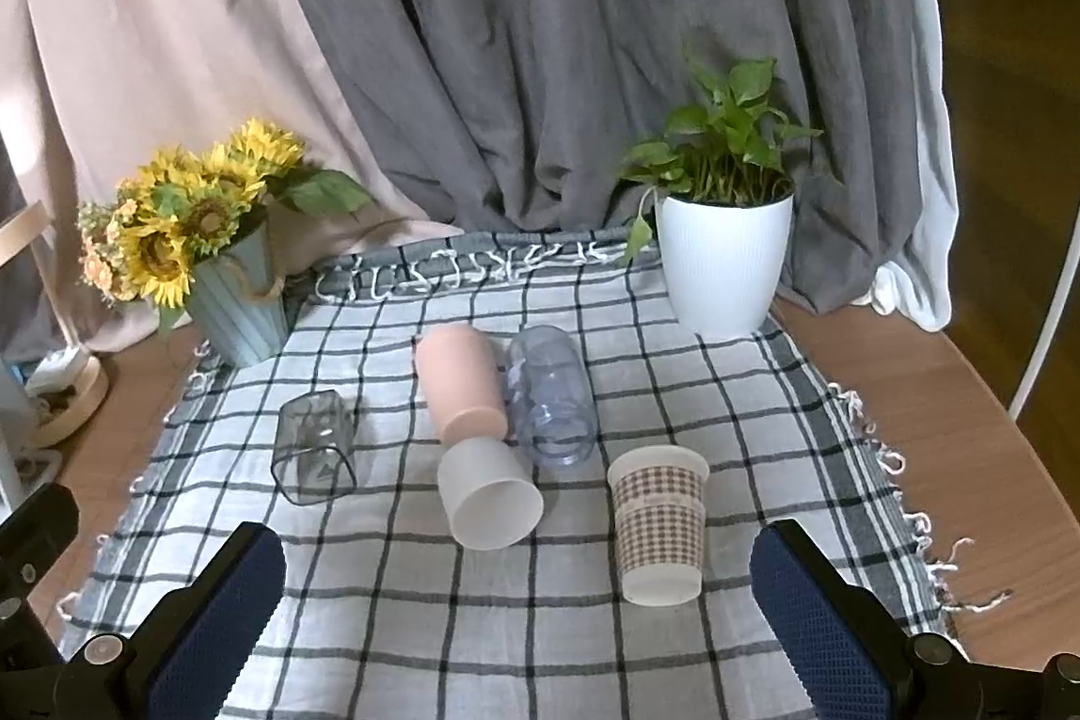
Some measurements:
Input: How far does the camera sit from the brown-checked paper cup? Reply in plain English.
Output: Somewhere near 34.5 cm.
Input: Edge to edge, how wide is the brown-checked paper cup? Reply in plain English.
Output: Looks like 6.1 cm.
